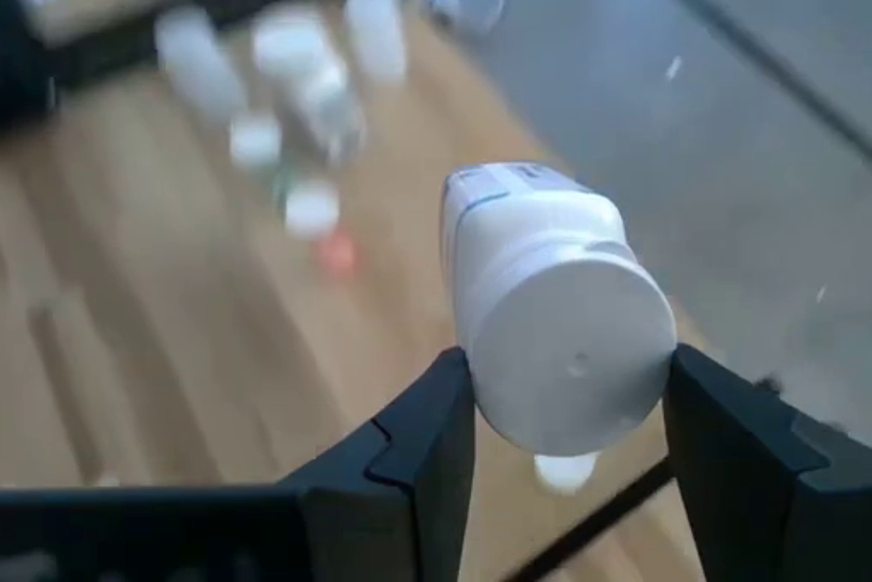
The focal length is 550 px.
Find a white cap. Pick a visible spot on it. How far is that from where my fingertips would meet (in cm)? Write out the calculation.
Where the fingertips would meet: pixel (571, 369), depth ≈ 10.9 cm
White cap: pixel (255, 128), depth ≈ 30.7 cm
Forward = object depth − fingertip depth = 30.7 − 10.9 = 19.8 cm
Right of the fingertips ≈ -15.7 cm
Down from the fingertips ≈ -10.0 cm
Straight-line distance = √(forward² + right² + down²) = √(19.8² + (-15.7)² + (-10.0)²) = 27.2 cm
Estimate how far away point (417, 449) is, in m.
0.067
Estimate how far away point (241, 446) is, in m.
0.431
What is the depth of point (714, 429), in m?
0.079
